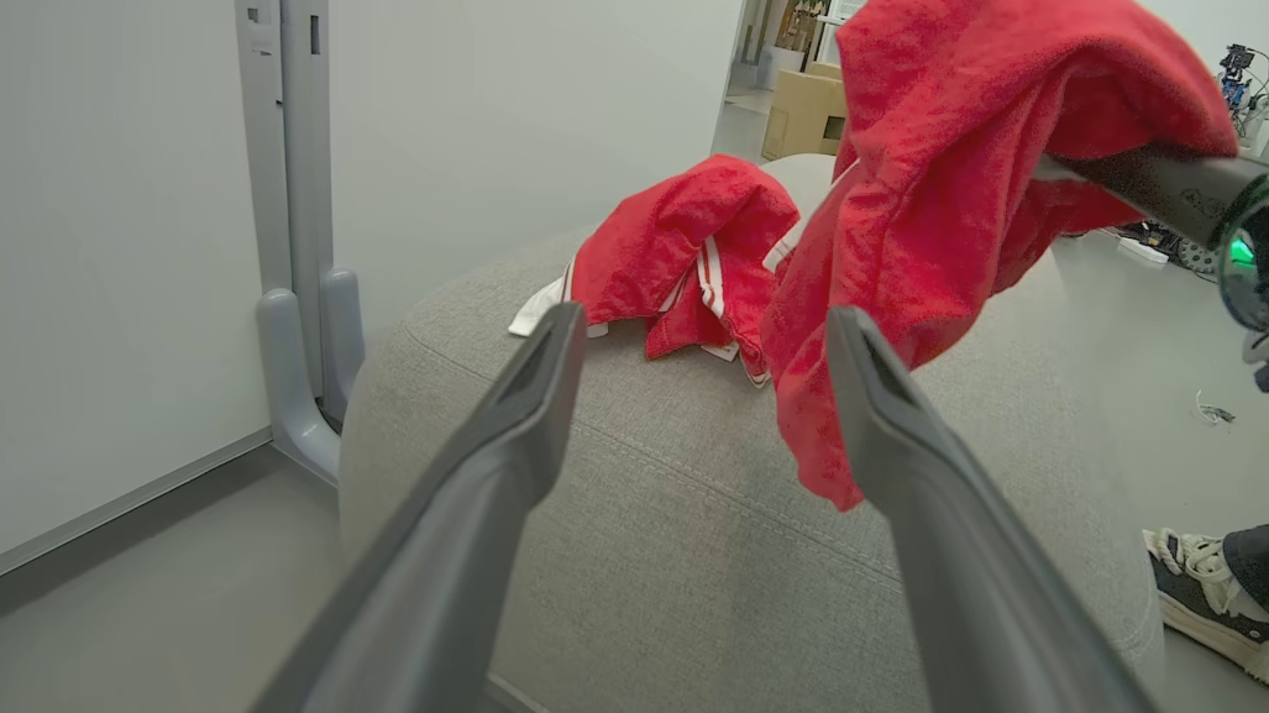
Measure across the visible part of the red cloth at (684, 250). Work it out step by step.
True size ≈ 12.6 cm
Edge pixels: (660, 355), (705, 161)
Apparent size = √((705 - 660)² + (355 - 161)²) = 199 px
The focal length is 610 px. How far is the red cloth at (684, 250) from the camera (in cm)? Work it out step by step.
Distance from the camera = focal length × true size / apparent size = 610 × 12.6 / 199 = 38.6 cm
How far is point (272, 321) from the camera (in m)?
0.597
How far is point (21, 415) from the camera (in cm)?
43.6
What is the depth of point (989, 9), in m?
0.167
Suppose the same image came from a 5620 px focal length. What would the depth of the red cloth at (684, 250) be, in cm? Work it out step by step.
Distance from the camera = focal length × true size / apparent size = 5620 × 12.6 / 199 = 355.8 cm
